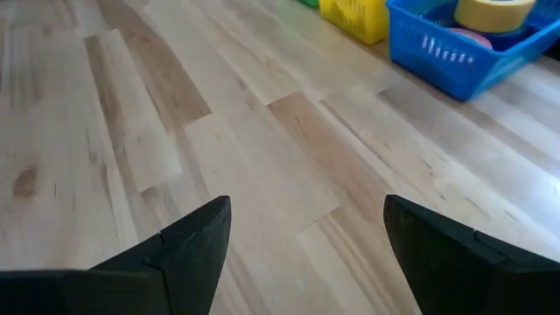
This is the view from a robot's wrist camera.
(1) With col = int(2 * x / width), which index would the yellow tape roll get, column 0 or column 1?
Solution: column 1
(2) Relative to the blue basket at pixel (458, 65), is steering to the left a move toward or away from it?
Solution: away from
